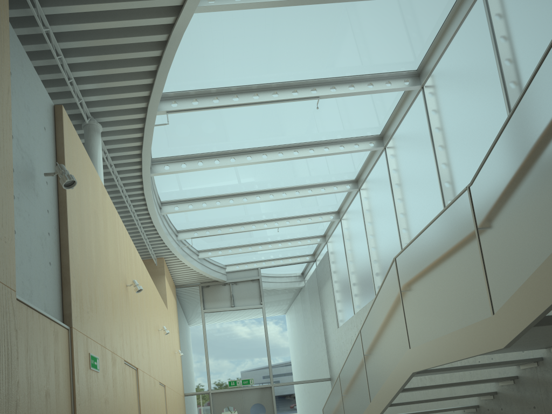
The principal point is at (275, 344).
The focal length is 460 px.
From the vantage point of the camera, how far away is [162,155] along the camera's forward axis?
26.7 ft

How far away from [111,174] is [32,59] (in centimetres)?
225

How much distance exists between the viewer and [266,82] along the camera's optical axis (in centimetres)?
673

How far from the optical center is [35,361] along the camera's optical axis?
10.0ft

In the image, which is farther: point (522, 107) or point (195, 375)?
point (195, 375)

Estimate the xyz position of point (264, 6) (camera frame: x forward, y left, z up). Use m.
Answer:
(5.17, 0.12, 3.81)

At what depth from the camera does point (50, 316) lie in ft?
11.1

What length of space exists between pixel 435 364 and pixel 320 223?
30.7ft

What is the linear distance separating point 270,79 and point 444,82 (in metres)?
2.50

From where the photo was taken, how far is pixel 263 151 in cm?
855

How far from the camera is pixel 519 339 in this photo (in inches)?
148

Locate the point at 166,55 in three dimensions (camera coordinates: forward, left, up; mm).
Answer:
(5198, 1245, 3278)

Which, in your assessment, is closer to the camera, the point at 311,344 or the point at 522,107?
the point at 522,107

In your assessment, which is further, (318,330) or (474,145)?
(318,330)

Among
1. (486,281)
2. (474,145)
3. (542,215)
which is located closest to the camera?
(542,215)

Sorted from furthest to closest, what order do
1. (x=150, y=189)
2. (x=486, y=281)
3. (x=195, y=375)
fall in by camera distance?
(x=195, y=375), (x=150, y=189), (x=486, y=281)

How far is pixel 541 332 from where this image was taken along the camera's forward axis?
3451 millimetres

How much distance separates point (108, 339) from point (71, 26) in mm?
3203

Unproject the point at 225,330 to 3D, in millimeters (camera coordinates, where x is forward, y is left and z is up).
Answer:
(14826, 1632, 450)

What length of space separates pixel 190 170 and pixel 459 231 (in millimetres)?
6026

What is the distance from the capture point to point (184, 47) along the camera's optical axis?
581 cm

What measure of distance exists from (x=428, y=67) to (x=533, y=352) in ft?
15.2

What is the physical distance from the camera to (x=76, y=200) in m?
4.29
